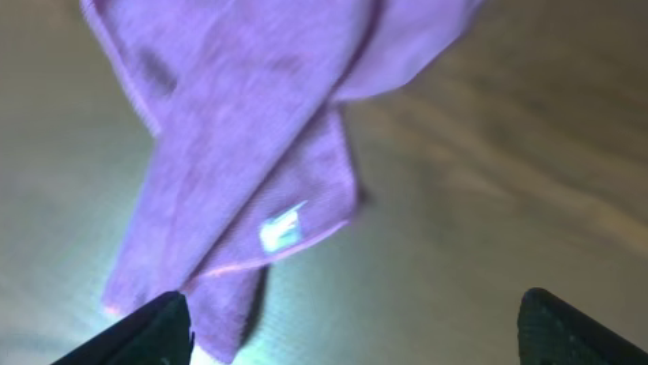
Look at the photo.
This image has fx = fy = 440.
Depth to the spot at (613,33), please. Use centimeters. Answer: ~21.8 centimetres.
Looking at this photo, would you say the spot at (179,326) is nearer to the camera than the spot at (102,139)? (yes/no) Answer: Yes.
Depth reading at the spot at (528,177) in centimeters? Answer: ~23.2 centimetres.
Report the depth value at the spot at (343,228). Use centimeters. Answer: ~25.2 centimetres.
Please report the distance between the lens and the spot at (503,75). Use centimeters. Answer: ~23.0 centimetres.
